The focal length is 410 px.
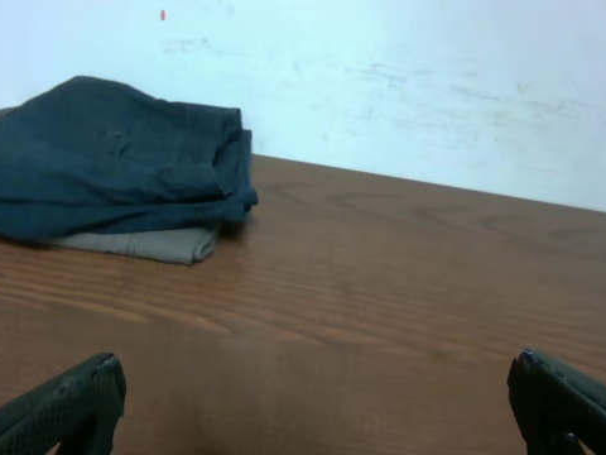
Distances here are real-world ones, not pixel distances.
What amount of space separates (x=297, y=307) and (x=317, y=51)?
1.130ft

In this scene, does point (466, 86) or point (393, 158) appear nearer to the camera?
point (466, 86)

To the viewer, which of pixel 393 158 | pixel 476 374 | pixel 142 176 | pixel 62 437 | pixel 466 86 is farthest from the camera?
pixel 393 158

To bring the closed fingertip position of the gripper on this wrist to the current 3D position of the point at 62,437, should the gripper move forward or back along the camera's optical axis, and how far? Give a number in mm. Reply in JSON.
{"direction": "back", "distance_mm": 20}

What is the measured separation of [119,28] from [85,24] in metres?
0.04

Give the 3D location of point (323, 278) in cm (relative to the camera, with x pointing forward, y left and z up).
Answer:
(38.9, -2.0, -4.8)

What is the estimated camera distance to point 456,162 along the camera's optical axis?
60.0 centimetres

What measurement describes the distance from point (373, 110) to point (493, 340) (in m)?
0.34

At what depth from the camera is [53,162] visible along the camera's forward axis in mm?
374

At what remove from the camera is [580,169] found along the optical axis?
23.50 inches

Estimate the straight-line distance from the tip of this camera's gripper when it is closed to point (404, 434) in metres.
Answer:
0.21

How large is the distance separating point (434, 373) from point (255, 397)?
0.454ft

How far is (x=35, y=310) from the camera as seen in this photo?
309 mm

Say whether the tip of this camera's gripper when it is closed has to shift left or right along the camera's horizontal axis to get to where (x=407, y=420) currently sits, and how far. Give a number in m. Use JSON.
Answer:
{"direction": "right", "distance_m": 0.068}

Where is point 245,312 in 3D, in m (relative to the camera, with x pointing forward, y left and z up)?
(0.338, 0.047, -0.070)

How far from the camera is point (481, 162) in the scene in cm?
59.8

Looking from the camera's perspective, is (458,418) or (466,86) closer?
(458,418)

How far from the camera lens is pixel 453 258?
0.46m

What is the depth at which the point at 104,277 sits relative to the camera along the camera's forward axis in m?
0.35

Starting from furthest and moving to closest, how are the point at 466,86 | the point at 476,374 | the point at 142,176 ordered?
the point at 466,86, the point at 142,176, the point at 476,374

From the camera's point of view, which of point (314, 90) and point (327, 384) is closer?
point (327, 384)

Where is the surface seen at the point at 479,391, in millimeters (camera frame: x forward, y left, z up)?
(303, -133, -124)

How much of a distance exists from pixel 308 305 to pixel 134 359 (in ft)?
0.47

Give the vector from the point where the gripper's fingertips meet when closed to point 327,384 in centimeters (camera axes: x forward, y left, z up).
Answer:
(19.4, -1.5, -7.8)

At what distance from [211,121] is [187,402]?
352mm

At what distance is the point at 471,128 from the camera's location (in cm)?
57.2

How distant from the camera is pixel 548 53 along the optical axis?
51.3cm
